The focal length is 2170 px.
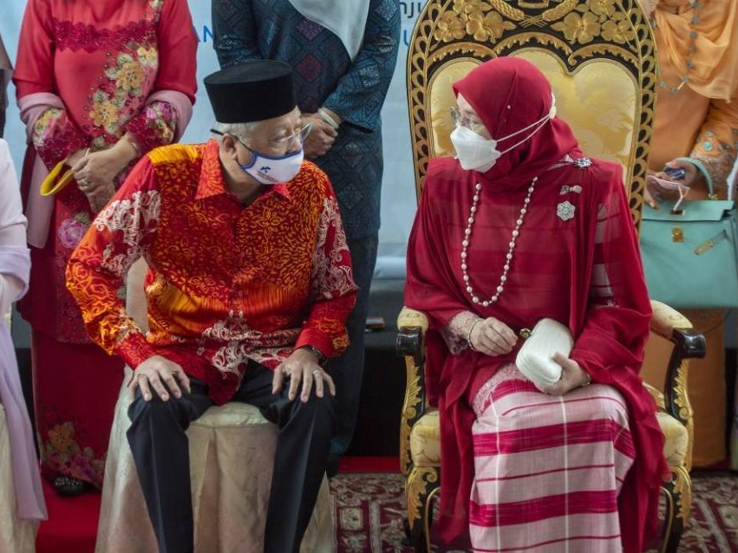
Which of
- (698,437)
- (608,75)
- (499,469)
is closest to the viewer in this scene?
(499,469)

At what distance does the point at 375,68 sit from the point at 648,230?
956 millimetres

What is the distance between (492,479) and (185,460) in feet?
2.36

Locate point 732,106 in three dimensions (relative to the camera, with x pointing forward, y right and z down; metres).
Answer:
(6.52, 1.09, -0.51)

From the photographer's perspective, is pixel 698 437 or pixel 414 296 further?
pixel 698 437

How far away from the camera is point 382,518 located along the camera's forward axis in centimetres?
632

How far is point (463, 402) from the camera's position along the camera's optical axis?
5289 mm

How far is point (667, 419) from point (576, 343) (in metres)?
0.31

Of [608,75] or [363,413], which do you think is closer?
[608,75]

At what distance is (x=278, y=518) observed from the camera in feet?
16.8

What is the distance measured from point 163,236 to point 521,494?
3.71 feet

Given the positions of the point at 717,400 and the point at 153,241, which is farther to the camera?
the point at 717,400

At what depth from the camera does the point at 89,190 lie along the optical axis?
611 cm

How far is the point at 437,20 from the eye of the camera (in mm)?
5854

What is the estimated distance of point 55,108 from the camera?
6132mm

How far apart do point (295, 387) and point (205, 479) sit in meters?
0.31

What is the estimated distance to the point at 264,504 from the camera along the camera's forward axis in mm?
5214

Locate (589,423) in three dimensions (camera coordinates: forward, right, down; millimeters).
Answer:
(4872, 496, 331)

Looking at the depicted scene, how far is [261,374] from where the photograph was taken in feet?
17.6

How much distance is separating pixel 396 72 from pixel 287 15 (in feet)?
6.28

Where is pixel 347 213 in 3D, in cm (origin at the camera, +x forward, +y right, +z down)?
(640, -6, -19)

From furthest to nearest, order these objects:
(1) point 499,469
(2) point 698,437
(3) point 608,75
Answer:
(2) point 698,437 > (3) point 608,75 > (1) point 499,469

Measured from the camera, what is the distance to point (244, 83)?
4941 mm
